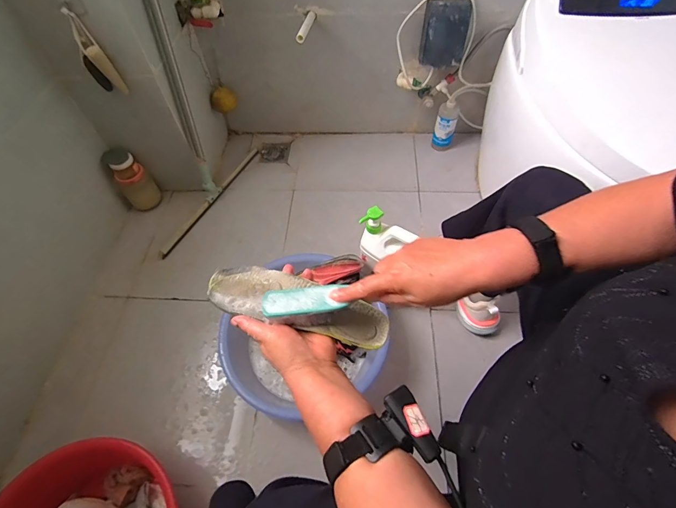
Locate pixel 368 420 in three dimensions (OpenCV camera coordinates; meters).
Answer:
(0.028, 0.156, 0.345)

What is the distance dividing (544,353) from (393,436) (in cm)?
15.8

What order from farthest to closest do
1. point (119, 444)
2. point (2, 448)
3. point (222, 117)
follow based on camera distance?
1. point (222, 117)
2. point (2, 448)
3. point (119, 444)

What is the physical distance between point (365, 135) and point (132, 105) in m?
0.710

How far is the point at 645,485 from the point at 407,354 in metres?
0.655

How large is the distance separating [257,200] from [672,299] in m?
1.022

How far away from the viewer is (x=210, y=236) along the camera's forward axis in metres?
1.044

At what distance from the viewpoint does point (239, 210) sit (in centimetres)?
109.5

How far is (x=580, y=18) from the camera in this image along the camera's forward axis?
0.717m

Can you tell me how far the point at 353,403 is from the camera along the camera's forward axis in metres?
0.358

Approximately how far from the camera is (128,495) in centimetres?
70.1

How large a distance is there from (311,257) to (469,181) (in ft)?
1.981

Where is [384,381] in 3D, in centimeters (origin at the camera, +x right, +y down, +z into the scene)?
(10.2, 28.0, 80.0)

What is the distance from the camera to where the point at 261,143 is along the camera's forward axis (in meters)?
1.267

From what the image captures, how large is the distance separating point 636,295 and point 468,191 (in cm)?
91.0

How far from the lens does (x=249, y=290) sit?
470 millimetres

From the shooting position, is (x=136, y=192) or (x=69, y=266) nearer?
(x=69, y=266)

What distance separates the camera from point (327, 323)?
1.397 ft

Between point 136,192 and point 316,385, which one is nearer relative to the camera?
point 316,385

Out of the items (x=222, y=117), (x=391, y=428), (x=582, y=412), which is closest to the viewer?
(x=582, y=412)

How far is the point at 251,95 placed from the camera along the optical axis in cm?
116.2

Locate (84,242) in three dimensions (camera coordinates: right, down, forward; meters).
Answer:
(-0.650, -0.030, 0.899)
